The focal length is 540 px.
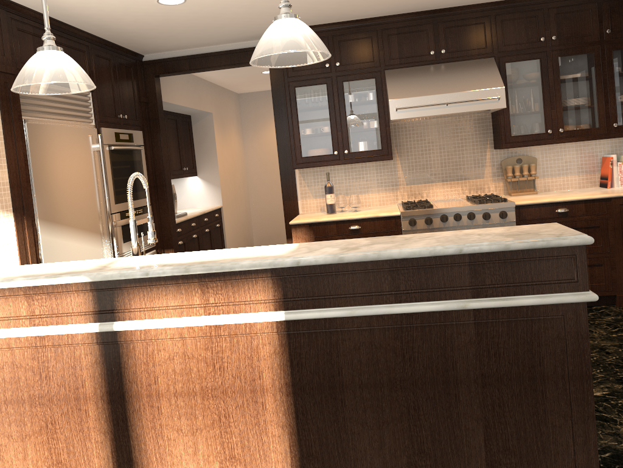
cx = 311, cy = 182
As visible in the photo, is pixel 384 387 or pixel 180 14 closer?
pixel 384 387

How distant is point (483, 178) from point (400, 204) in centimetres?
80

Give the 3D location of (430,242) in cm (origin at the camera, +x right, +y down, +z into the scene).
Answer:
(41, 20, 186)

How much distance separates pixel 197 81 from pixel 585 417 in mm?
5884

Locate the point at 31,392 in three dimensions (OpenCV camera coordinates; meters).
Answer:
(-1.04, 0.78, 2.00)

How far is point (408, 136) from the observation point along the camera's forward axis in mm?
5021

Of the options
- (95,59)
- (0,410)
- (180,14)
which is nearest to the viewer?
(0,410)

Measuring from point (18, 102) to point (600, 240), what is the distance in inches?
172

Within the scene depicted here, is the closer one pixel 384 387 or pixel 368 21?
pixel 384 387

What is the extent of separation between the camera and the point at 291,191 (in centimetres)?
518

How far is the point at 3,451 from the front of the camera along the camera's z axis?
203 centimetres

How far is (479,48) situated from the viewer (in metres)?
4.61

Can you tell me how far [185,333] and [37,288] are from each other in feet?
1.90

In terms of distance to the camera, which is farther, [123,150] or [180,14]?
[123,150]

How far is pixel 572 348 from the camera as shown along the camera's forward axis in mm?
1745

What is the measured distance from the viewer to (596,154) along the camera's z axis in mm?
4829

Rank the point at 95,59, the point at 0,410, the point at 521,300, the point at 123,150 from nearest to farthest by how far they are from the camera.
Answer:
1. the point at 521,300
2. the point at 0,410
3. the point at 95,59
4. the point at 123,150

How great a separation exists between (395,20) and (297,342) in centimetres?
353

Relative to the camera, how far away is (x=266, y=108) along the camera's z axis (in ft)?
28.7

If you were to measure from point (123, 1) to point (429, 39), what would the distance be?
99.3 inches

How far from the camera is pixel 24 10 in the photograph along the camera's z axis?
3507 millimetres

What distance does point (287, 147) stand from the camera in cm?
516

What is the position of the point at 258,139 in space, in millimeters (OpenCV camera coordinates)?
(-861, -717, 8788)
